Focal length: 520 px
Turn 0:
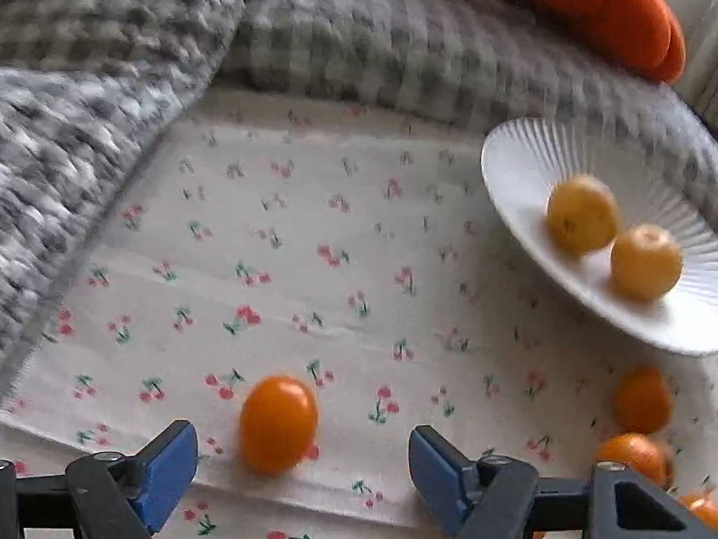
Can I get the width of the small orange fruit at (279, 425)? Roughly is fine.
1 in.
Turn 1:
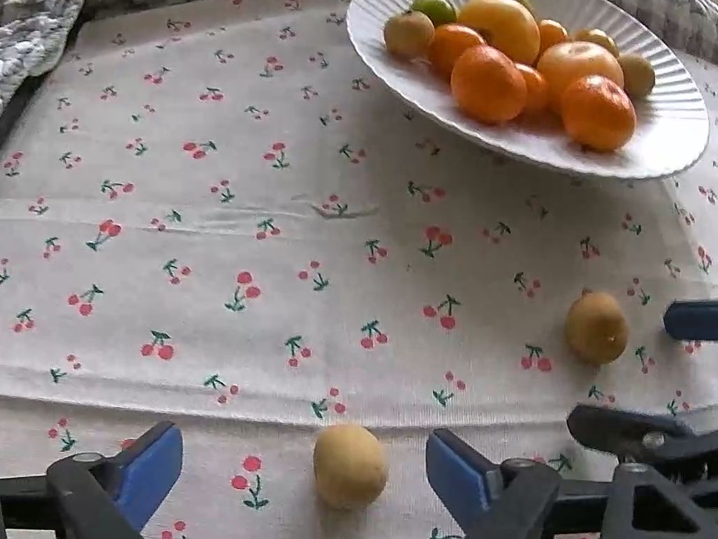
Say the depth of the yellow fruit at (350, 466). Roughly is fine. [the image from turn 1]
6 in.
